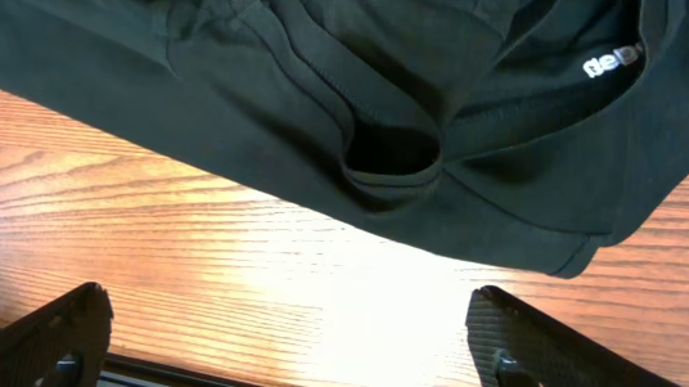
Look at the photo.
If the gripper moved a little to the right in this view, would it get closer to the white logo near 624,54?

Yes.

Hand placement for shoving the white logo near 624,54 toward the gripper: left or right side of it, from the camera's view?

Right.

